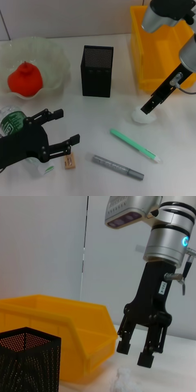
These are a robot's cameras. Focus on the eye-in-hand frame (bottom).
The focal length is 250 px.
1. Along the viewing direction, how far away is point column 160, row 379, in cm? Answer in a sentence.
Along the camera's viewing axis, point column 160, row 379 is 47.8 centimetres out.
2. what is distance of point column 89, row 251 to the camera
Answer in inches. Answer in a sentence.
Along the camera's viewing axis, point column 89, row 251 is 33.7 inches out.
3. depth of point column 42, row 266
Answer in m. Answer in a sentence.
In camera coordinates, point column 42, row 266 has a depth of 0.660 metres.
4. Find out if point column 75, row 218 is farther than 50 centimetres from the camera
yes
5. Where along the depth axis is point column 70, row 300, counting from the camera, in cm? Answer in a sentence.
The z-distance from the camera to point column 70, row 300 is 55.2 centimetres.
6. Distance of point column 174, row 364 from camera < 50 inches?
yes
